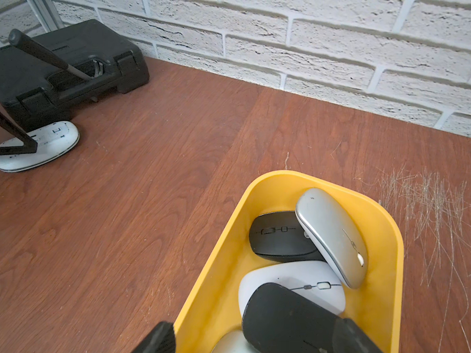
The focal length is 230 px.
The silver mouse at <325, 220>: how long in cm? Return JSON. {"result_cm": 10.5}
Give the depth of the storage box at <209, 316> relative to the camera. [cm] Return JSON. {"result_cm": 23.7}
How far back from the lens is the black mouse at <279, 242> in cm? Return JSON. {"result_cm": 26.4}
